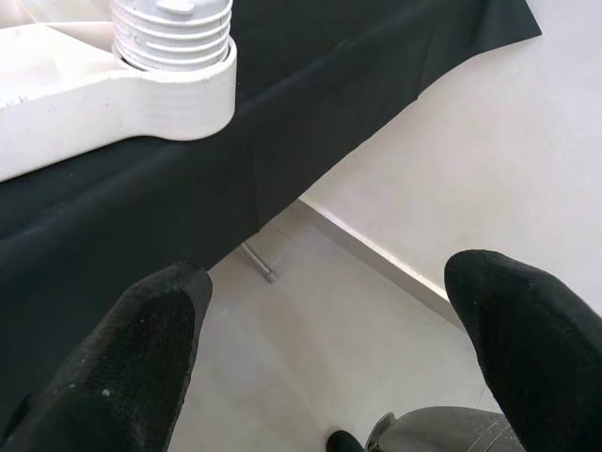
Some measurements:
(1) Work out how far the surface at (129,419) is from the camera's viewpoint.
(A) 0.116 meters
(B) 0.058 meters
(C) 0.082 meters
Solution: B
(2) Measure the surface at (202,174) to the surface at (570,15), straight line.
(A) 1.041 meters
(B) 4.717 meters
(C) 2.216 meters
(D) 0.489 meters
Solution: D
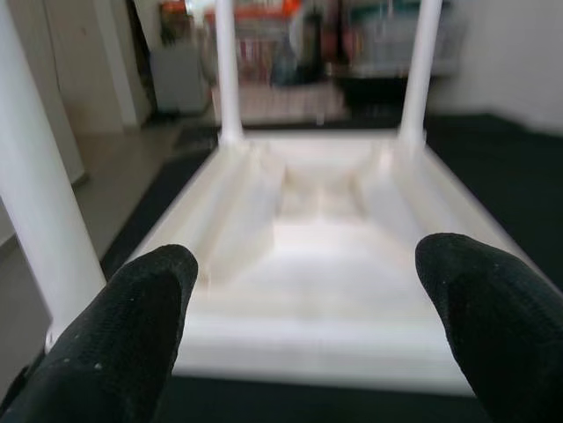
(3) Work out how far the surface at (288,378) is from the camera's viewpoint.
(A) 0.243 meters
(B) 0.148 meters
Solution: A
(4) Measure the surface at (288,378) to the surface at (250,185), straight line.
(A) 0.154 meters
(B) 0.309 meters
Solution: B
